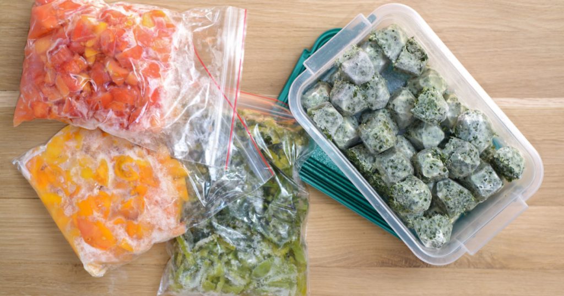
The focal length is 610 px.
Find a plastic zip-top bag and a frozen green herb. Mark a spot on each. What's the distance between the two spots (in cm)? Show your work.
Plastic zip-top bag: pixel (107, 195), depth ≈ 53.3 cm
Frozen green herb: pixel (460, 157), depth ≈ 51.4 cm
Gap in the image plane ≈ 30.4 cm
Depth gap = 53.3 − 51.4 = 1.9 cm
Total distance = √(gap in the image plane² + depth gap²) = √(30.4² + 1.9²) = 30.5 cm
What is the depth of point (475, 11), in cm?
56.1
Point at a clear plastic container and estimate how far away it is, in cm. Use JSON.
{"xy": [467, 94], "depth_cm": 54.7}
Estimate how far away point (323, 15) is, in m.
0.560
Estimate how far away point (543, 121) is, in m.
0.566
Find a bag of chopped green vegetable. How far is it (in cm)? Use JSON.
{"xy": [251, 221], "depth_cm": 55.8}
